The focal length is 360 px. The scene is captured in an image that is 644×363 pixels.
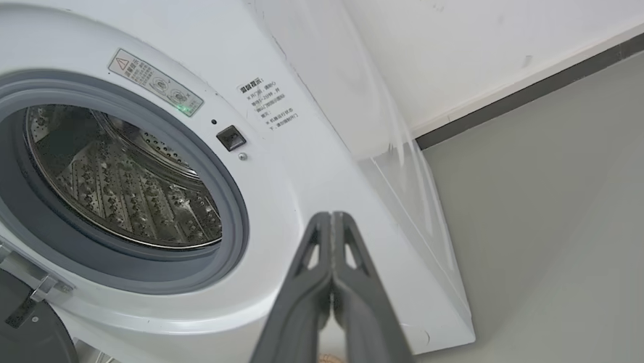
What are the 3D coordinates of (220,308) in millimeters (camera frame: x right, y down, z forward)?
(-159, 198, 547)

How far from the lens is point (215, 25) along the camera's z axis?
0.279 m

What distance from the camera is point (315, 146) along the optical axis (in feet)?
1.102

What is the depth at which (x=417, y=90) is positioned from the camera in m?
0.921

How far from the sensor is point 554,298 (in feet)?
1.741

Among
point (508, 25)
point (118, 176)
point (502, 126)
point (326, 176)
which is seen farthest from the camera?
point (502, 126)

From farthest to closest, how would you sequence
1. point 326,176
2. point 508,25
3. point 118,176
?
point 508,25 > point 118,176 > point 326,176

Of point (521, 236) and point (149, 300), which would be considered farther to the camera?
point (521, 236)

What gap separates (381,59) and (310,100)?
25.13 inches

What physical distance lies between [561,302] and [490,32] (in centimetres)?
60.1

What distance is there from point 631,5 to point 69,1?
101.0 centimetres

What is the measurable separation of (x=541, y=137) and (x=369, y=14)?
475mm

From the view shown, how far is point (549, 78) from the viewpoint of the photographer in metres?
0.856

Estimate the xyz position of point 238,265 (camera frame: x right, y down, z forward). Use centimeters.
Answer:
(-11.5, 11.4, 48.3)

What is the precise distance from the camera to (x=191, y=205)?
80.2 centimetres

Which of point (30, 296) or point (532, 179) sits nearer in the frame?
point (30, 296)

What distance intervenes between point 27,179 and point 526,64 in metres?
1.001

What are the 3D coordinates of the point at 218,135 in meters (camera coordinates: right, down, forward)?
(-0.102, -0.046, 0.357)

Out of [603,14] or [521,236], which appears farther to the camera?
[603,14]

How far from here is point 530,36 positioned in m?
0.815

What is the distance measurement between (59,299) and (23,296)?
5.7cm

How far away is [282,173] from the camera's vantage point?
35.9cm

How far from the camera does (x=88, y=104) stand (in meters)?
0.347
